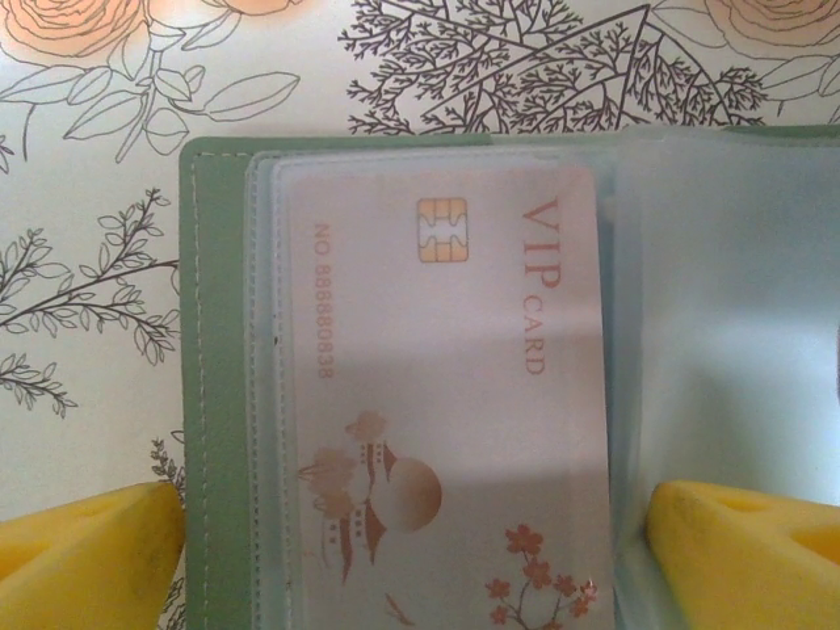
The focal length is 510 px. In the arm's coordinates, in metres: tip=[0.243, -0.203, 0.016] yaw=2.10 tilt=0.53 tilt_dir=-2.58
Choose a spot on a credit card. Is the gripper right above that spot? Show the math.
Credit card: at (446, 394)
Where the gripper would land: (434, 502)
Error right in the image ≈ 0.002 m
Error up in the image ≈ 0.020 m
Image right, in the arm's axes = (cos(yaw), sin(yaw)) = (cos(2.10), sin(2.10)) = (-0.505, 0.863)
Image up, in the arm's axes = (-sin(yaw), cos(yaw)) = (-0.863, -0.505)
Move = error right × image right + error up × image up = 0.002 × (-0.505, 0.863) + 0.020 × (-0.863, -0.505) = (-0.018, -0.008) m
Target = tip + move = (0.243, -0.203) + (-0.018, -0.008) = (0.225, -0.211) m
Length of the move = √((-0.018)² + (-0.008)²) = 0.01970 m
Lined up (within 0.02 m)? 0.01970 < 0.02, so yes
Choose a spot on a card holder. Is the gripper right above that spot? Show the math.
Card holder: at (217, 394)
Where the gripper would land: (434, 502)
Error right in the image ≈ -0.040 m
Error up in the image ≈ 0.020 m
Image right, in the arm's axes = (cos(yaw), sin(yaw)) = (cos(2.10), sin(2.10)) = (-0.505, 0.863)
Image up, in the arm's axes = (-sin(yaw), cos(yaw)) = (-0.863, -0.505)
Move = error right × image right + error up × image up = -0.040 × (-0.505, 0.863) + 0.020 × (-0.863, -0.505) = (0.003, -0.045) m
Target = tip + move = (0.243, -0.203) + (0.003, -0.045) = (0.246, -0.248) m
Length of the move = √(0.003² + (-0.045)²) = 0.045 m
Lined up (within 0.02 m)? 0.045 ≥ 0.02, so no
